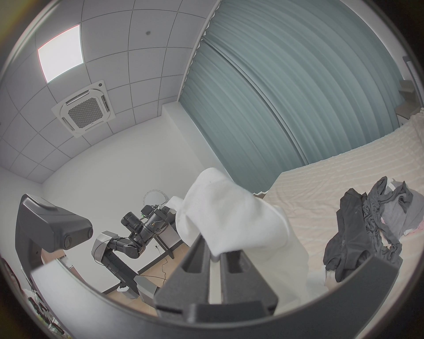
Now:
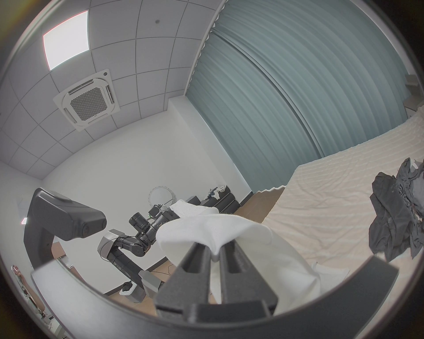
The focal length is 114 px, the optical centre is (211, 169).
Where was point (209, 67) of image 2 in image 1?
[199, 75]
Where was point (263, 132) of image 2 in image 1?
[250, 139]
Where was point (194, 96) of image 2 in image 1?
[186, 103]
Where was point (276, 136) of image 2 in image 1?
[262, 143]
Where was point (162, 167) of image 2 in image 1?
[156, 172]
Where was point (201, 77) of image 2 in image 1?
[193, 84]
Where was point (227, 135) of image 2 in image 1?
[217, 140]
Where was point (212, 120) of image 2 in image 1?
[204, 126]
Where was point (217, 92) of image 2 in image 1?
[207, 99]
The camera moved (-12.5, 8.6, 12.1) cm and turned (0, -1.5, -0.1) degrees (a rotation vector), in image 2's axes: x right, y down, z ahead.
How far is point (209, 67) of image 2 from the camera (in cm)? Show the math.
Same point in image 1: (199, 75)
Lens distortion: too large to triangulate
Depth ≈ 164.3 cm
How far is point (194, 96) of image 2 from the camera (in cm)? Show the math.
Same point in image 1: (186, 103)
Lens distortion: too large to triangulate
Depth ≈ 234.3 cm
